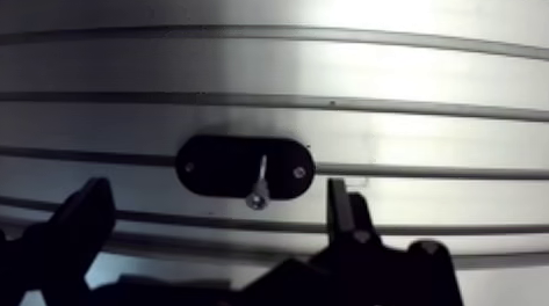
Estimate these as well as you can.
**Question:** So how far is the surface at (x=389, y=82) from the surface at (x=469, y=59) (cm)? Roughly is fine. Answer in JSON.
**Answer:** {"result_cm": 6}

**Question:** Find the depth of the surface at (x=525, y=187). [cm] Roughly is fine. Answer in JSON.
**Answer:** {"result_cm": 33}

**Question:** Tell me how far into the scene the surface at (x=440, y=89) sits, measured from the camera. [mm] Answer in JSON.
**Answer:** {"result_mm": 309}

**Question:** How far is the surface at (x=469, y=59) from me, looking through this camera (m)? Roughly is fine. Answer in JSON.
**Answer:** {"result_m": 0.30}

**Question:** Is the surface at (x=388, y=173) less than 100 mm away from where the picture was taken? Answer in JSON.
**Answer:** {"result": false}

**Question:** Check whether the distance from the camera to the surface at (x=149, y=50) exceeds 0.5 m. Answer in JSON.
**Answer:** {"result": false}

